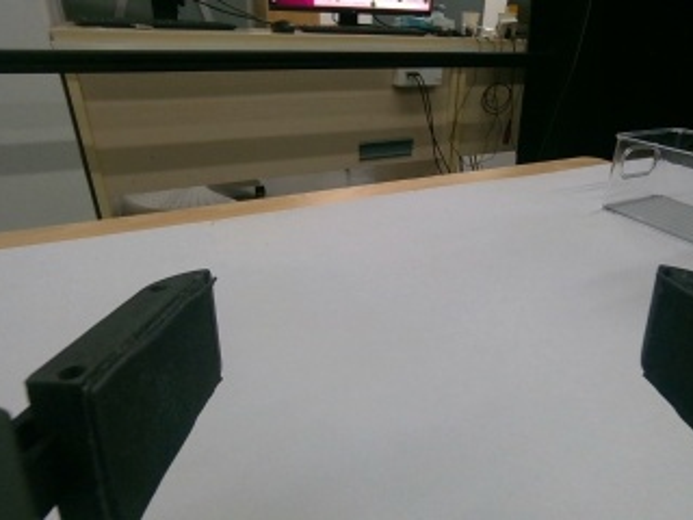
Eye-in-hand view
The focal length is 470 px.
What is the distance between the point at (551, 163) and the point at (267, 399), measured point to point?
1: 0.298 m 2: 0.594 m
2: 0.594 m
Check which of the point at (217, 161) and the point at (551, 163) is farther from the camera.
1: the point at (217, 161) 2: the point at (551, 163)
1: the point at (217, 161)
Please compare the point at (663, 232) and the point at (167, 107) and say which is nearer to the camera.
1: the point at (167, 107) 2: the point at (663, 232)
2: the point at (663, 232)
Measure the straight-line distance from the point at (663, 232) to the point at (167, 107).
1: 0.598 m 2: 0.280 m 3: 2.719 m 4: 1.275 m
4: 1.275 m
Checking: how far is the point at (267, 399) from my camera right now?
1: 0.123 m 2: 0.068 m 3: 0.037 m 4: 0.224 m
4: 0.224 m
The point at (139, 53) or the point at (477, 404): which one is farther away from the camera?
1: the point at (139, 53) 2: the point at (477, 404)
1: the point at (139, 53)
